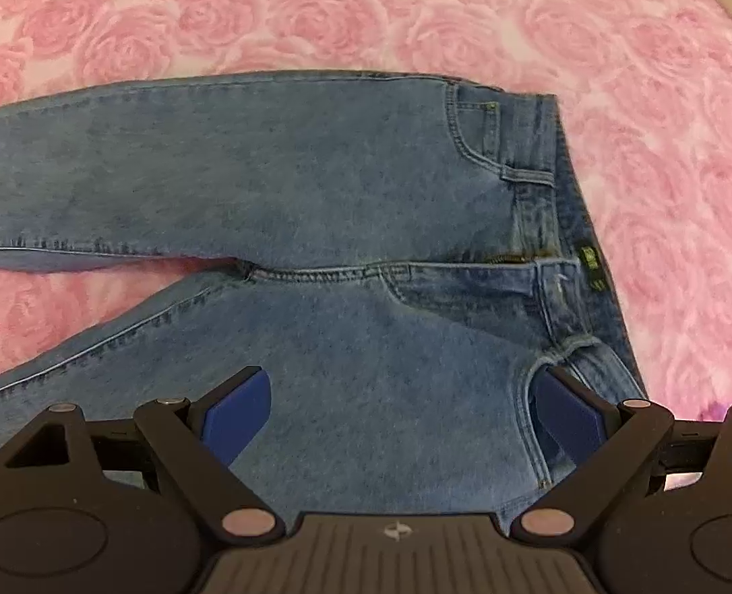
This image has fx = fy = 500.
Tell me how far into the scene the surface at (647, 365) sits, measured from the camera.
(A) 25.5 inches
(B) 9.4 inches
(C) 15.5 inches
C
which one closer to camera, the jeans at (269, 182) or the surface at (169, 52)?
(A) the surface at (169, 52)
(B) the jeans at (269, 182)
B
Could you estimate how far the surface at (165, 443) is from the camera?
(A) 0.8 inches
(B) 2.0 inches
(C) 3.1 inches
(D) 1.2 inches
C
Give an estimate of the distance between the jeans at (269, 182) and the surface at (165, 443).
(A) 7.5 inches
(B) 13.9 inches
B
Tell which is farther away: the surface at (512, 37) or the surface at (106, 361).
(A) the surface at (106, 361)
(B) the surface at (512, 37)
B
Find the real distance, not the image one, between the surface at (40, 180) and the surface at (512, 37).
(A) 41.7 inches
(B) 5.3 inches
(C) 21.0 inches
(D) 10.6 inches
C
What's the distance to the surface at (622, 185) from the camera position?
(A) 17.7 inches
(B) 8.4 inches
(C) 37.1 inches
A
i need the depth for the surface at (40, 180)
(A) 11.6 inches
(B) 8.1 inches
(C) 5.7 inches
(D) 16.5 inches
D
